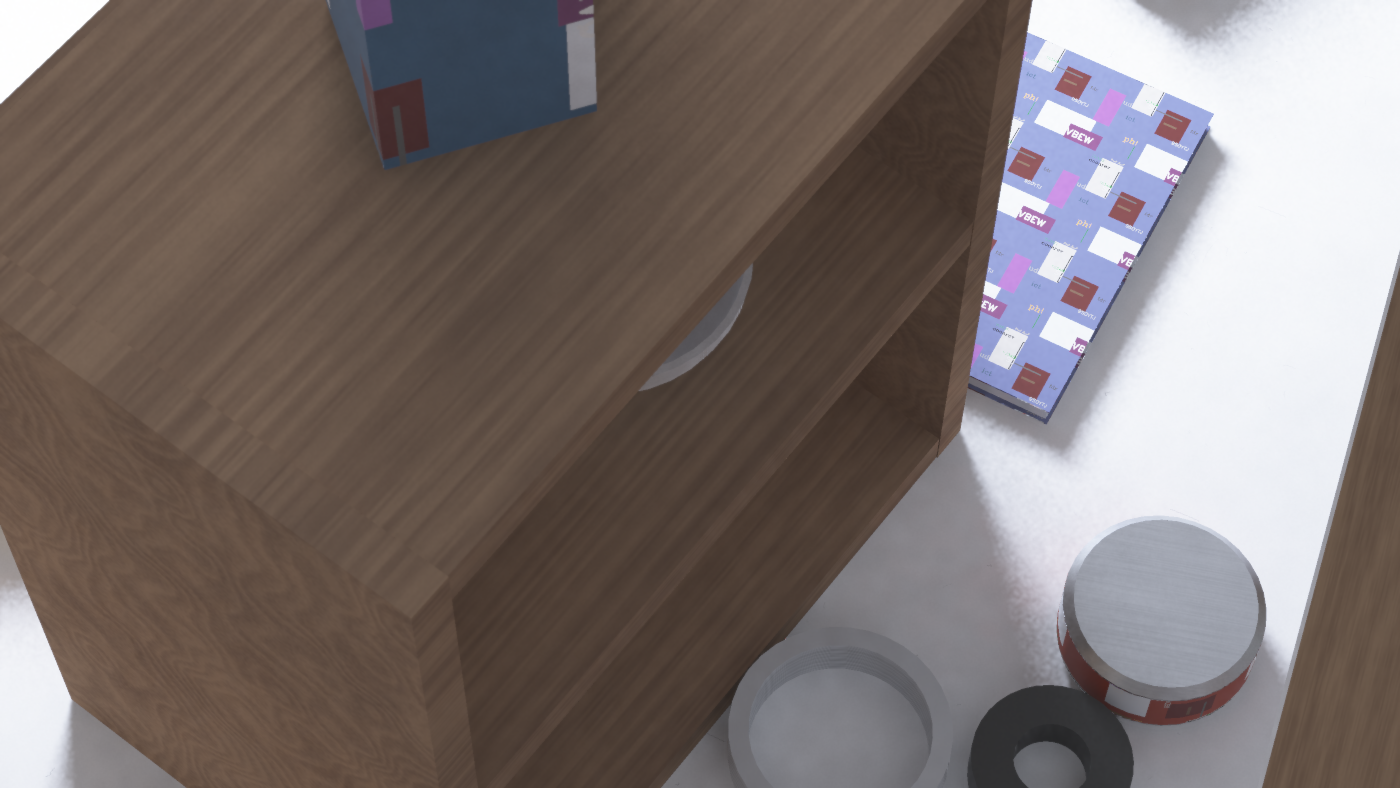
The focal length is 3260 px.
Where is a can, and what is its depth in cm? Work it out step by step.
Pixel: (1161, 620)
Edges: (1136, 721), (1186, 520)
Apparent span = √((1186 - 1136)² + (721 - 520)²) = 207 px
Actual span ≈ 8.8 cm
Distance from the camera = focal length · actual span / apparent span = 3260 · 8.8 / 207 = 138.6 cm
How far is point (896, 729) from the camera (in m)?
1.368
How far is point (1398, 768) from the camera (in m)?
2.175
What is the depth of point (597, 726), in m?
1.348
